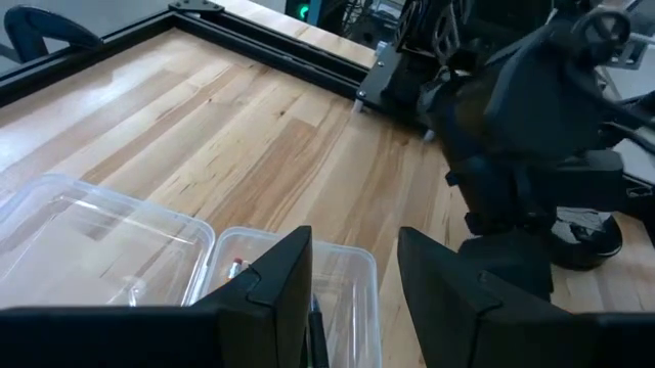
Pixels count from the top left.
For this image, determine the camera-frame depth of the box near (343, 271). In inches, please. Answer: 11.6
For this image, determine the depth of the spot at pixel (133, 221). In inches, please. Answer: 11.1
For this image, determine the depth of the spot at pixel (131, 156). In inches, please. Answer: 12.8
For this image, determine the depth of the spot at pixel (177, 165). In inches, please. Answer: 13.1
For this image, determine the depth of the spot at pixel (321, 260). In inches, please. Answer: 11.7
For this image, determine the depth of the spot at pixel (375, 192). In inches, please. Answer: 14.5
